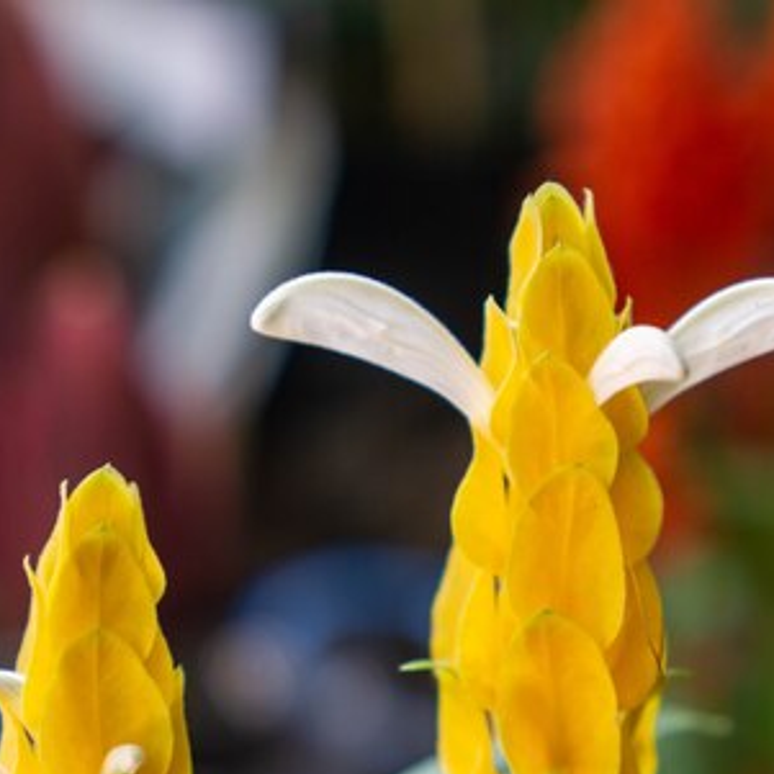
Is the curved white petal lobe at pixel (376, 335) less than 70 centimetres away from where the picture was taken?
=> yes
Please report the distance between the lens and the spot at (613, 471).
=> 48.5 centimetres
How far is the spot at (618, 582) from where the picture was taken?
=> 48.4 centimetres
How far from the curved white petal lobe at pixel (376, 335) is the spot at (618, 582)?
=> 5.1 centimetres
